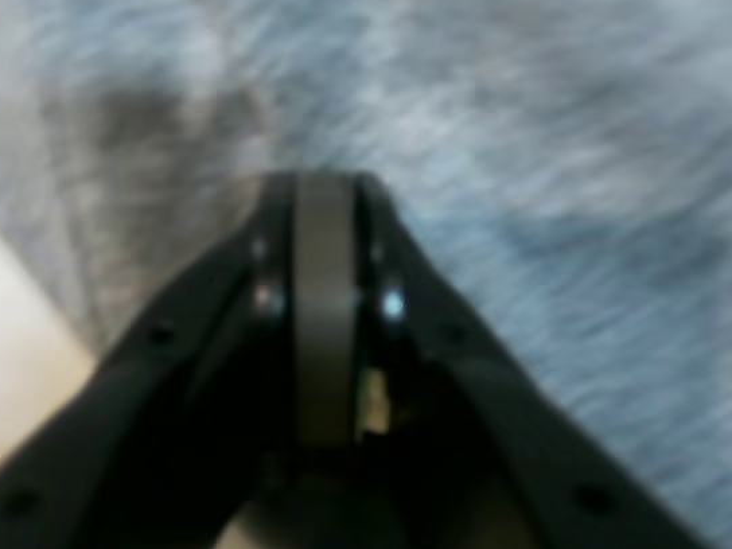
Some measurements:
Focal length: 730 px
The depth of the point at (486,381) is 0.079 m.
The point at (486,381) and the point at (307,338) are 0.028 m apart.
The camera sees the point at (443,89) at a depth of 0.127 m.
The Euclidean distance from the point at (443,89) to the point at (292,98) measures 0.027 m.
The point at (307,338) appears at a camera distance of 0.097 m.
